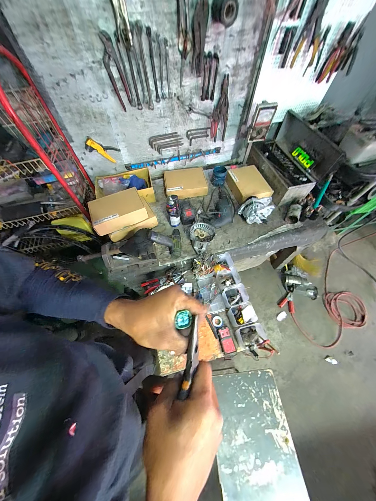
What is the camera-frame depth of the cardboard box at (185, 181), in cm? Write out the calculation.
Edges: (163, 183), (207, 183)
Physical span parallel to the image plane ≈ 29.6 cm
Apparent span = 207 − 163 = 44 px
Focal length ≈ 170 px
Depth = focal length × physical span / apparent span = 170 × 29.6 / 44 = 114.4 cm
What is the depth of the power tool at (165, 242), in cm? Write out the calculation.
Edges: (148, 237), (180, 237)
Physical span parallel to the image plane ≈ 16.8 cm
Apparent span = 180 − 148 = 32 px
Depth = focal length × physical span / apparent span = 170 × 16.8 / 32 = 89.2 cm
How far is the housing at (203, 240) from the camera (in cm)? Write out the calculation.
Edges: (199, 222), (199, 254)
Physical span parallel to the image plane ≈ 17.9 cm
Apparent span = 254 − 222 = 32 px
Depth = focal length × physical span / apparent span = 170 × 17.9 / 32 = 95.1 cm
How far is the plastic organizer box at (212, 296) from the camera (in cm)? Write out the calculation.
Edges: (204, 278), (215, 313)
Physical span parallel to the image plane ≈ 18.8 cm
Apparent span = √((215 − 204)² + (313 − 278)²) = 37 px
Depth = focal length × physical span / apparent span = 170 × 18.8 / 37 = 86.4 cm
